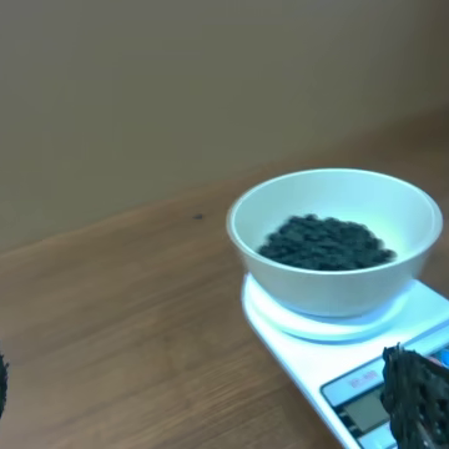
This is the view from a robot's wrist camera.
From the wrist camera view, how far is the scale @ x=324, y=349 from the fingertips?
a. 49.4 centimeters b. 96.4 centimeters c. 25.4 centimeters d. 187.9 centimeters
c. 25.4 centimeters
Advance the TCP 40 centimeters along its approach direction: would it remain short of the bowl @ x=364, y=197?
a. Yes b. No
b. No
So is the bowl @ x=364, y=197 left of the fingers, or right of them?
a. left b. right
b. right
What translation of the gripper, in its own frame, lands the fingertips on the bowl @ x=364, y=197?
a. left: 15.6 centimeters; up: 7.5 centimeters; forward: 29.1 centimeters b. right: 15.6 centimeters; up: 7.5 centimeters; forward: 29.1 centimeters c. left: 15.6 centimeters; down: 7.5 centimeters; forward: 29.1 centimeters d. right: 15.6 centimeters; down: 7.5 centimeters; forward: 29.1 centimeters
d. right: 15.6 centimeters; down: 7.5 centimeters; forward: 29.1 centimeters
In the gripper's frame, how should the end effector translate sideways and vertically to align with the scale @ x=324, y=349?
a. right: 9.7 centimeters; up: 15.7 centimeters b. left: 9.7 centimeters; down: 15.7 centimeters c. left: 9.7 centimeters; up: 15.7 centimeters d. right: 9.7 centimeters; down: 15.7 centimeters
d. right: 9.7 centimeters; down: 15.7 centimeters
